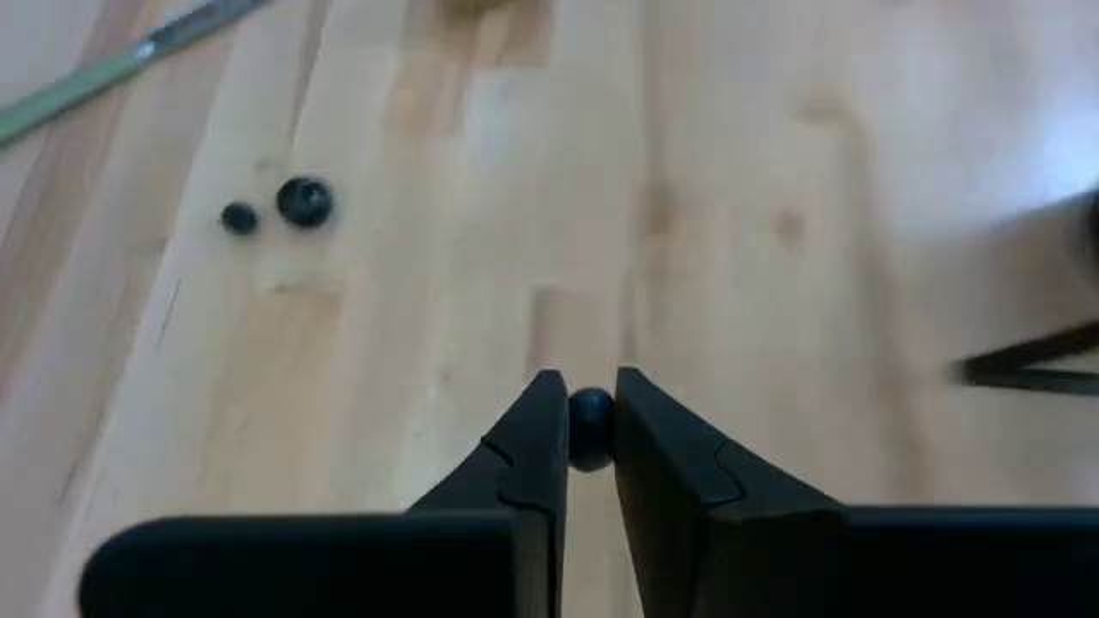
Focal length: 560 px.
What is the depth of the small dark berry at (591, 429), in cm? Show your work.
Real size ≈ 1.6 cm
Opposite edges: (591, 388), (591, 471)
Apparent size = 471 - 388 = 83 px
Distance from the camera = focal length * real size / apparent size = 560 * 1.6 / 83 = 10.8 cm
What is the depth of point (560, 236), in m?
0.275
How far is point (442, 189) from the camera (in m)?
0.281
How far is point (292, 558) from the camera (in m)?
0.035
